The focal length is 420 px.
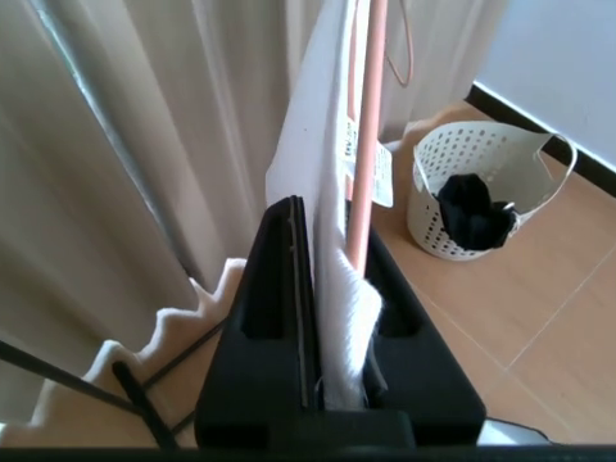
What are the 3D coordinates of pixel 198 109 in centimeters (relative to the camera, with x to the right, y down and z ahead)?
(-21.9, -24.2, 82.2)

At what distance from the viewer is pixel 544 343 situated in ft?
4.287

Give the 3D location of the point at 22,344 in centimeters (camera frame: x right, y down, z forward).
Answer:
(-66.5, 26.5, 93.1)

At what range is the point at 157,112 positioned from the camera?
2.501 feet

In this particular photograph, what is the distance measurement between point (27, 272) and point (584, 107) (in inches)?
68.57

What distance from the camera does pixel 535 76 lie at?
1.565m

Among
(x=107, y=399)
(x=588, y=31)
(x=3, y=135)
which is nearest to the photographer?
(x=3, y=135)

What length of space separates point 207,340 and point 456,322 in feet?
2.586

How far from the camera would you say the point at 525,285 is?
1.411 meters

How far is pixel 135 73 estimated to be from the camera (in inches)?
26.56

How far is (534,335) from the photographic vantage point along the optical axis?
1320mm

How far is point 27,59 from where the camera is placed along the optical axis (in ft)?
1.759

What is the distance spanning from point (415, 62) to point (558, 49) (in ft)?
1.727

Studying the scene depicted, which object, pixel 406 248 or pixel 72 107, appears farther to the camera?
pixel 406 248

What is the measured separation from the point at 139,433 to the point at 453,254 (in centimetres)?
111.6

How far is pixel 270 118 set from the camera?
3.359ft

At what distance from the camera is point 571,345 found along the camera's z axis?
129.9cm

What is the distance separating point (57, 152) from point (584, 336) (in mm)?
1482

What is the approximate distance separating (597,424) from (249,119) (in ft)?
4.052

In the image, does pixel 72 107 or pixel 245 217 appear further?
pixel 245 217

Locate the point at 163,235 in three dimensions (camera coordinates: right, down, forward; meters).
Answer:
(-0.352, 0.010, 1.003)

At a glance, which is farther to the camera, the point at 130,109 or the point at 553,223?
the point at 553,223

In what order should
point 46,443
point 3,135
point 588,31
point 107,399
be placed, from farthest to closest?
point 588,31 → point 46,443 → point 107,399 → point 3,135
